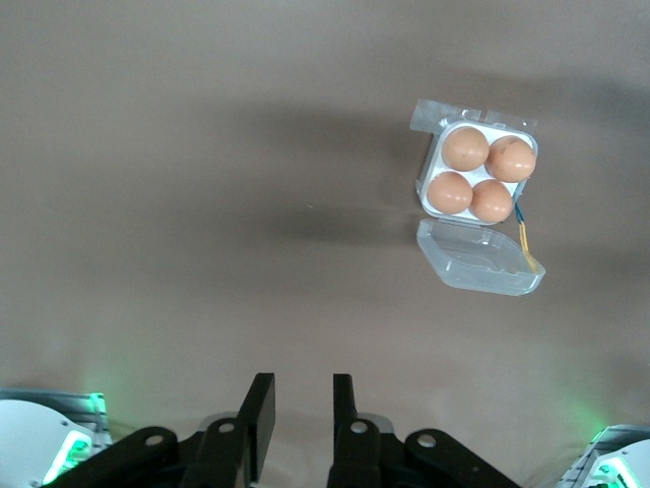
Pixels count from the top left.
Depth check: which is nearer the camera, the spot at (x=187, y=51) or the spot at (x=117, y=422)?
the spot at (x=187, y=51)
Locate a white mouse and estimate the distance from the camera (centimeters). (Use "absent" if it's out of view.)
absent
Could you figure out which of the spot at (x=345, y=298) and the box is farther away? (Use "absent" if it's out of view.)
the spot at (x=345, y=298)
The spot at (x=392, y=333) — depth in centimeters?
approx. 53.9 centimetres
